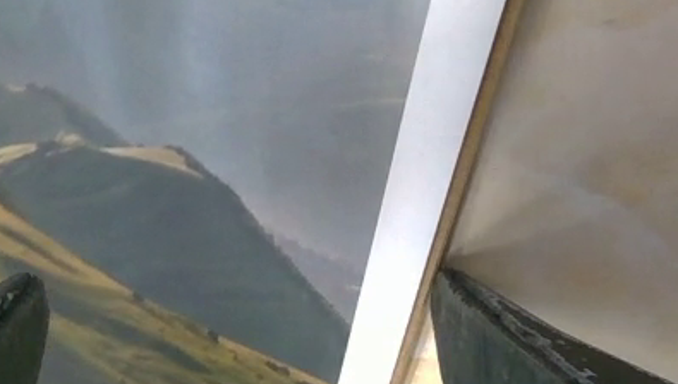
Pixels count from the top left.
Looking at this photo, would you say the spot at (x=337, y=328) is nearer to the camera than the spot at (x=33, y=175)? yes
Does the spot at (x=289, y=357) or the spot at (x=455, y=158) sit farther from the camera? Tell me briefly. I'd go with the spot at (x=289, y=357).
Judging by depth only, is the spot at (x=368, y=230) nearer to the viewer than the spot at (x=292, y=316)? yes
Does the gap between the lens and the spot at (x=412, y=206) exceed 200 mm? no
In the actual world, the spot at (x=337, y=328) is how far from the spot at (x=289, y=357) (mm)? Tell me briefly. Looks like 22 mm.
